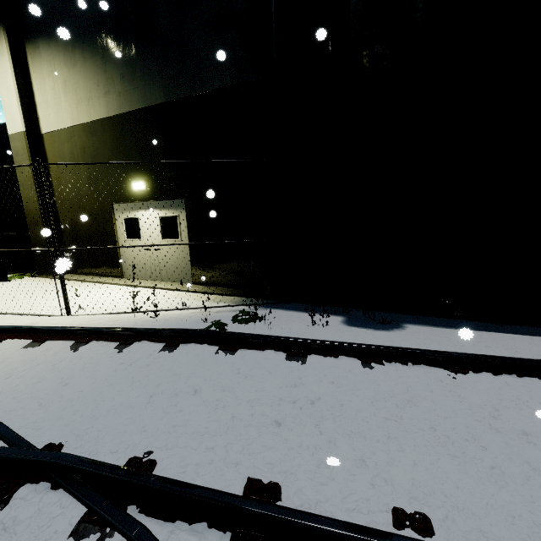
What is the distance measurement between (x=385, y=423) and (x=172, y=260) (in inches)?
291

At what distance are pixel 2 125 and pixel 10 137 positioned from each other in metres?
5.34

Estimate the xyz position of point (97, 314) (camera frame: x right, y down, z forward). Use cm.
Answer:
(-359, 92, 562)

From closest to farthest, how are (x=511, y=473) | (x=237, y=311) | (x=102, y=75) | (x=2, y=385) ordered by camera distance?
(x=511, y=473)
(x=2, y=385)
(x=237, y=311)
(x=102, y=75)

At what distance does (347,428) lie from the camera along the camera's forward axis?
2.27 meters

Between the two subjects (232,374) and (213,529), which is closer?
(213,529)

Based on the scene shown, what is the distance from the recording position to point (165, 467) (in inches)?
75.5

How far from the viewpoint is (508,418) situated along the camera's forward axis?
7.69ft

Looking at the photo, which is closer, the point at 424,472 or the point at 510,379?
the point at 424,472

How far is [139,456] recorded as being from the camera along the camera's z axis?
203 centimetres

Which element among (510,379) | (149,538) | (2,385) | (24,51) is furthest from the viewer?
(24,51)

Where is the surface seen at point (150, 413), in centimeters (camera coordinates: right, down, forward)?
(-110, 132, 249)

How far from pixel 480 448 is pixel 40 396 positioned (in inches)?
160

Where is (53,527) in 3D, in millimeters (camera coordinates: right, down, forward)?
(-1277, 1517, 1594)

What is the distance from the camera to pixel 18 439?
2.14 meters

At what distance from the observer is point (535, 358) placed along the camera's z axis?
3.21m

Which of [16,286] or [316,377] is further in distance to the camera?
[16,286]

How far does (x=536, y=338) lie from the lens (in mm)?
3986

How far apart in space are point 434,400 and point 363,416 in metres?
0.76

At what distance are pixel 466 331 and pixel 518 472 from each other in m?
1.08

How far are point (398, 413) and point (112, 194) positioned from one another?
9528mm

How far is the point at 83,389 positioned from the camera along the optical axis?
2.92 meters

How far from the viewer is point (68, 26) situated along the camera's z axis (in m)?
8.00
